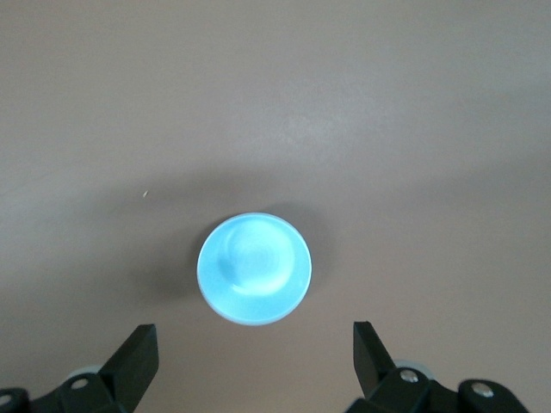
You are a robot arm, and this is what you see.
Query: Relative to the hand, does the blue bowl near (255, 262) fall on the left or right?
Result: Left.
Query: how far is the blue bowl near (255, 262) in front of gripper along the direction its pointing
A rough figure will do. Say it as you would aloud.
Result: Twenty-two centimetres.
